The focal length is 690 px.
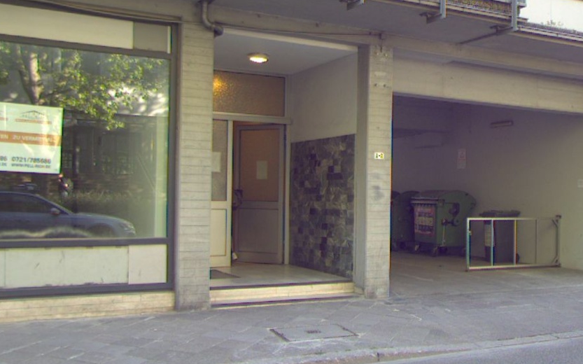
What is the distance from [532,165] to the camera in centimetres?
1377

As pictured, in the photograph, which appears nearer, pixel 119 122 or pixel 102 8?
pixel 102 8

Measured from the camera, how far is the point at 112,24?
320 inches

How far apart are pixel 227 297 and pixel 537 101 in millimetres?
6349

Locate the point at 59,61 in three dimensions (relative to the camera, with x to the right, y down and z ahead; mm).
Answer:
(-2938, -1476, 9227)

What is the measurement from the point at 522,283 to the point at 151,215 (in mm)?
5644

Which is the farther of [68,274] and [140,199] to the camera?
[140,199]

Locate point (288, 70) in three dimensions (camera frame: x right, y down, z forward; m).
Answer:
(-0.04, -1.79, 11.60)

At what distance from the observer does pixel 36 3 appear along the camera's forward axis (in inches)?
307

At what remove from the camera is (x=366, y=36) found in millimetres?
9400

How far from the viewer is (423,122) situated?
52.6ft

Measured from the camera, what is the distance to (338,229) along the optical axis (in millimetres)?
9908

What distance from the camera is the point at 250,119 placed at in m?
11.9

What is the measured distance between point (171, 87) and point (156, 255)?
1.90 metres

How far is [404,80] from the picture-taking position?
33.8 feet

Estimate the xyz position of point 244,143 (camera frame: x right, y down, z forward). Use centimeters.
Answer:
(-78, -62, 1202)

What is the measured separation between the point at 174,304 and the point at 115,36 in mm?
3071

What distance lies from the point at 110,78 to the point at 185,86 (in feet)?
8.93

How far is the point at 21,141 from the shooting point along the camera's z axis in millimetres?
7801

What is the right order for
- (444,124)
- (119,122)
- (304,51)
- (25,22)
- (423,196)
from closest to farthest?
(25,22), (304,51), (119,122), (423,196), (444,124)

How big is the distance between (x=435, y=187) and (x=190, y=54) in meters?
8.19

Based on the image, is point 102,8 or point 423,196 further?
point 423,196

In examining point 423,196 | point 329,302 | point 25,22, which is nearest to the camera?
point 25,22
